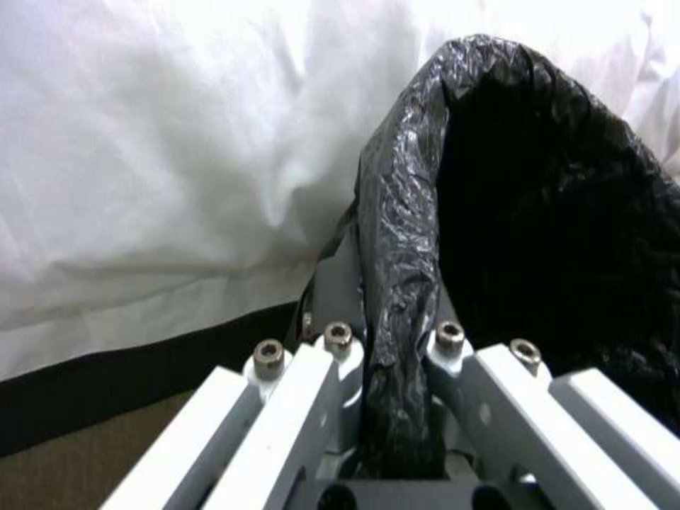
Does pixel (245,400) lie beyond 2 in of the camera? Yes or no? Yes.
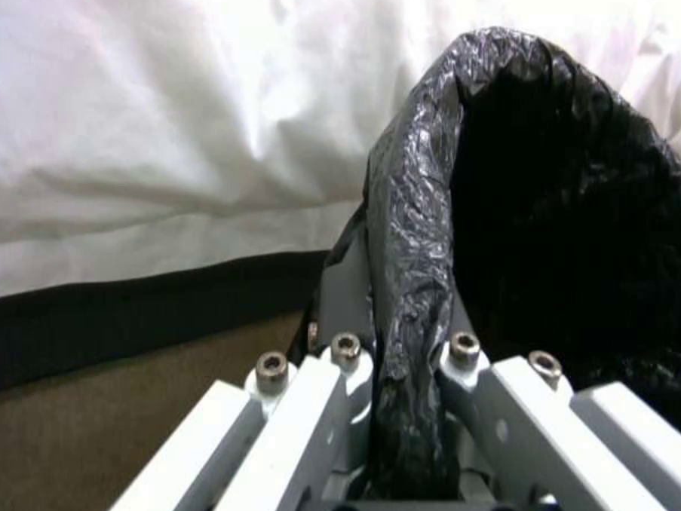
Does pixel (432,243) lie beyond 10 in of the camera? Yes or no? No.
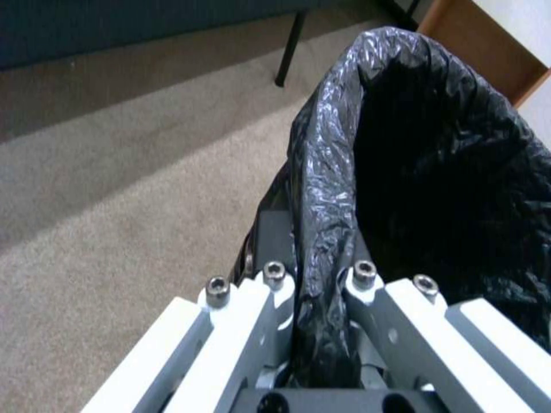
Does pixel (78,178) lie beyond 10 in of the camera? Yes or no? Yes.
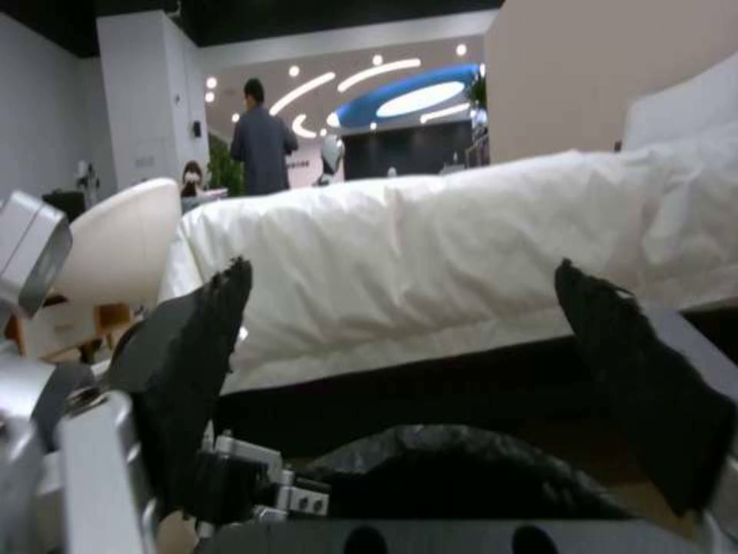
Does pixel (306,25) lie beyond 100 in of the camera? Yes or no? Yes.
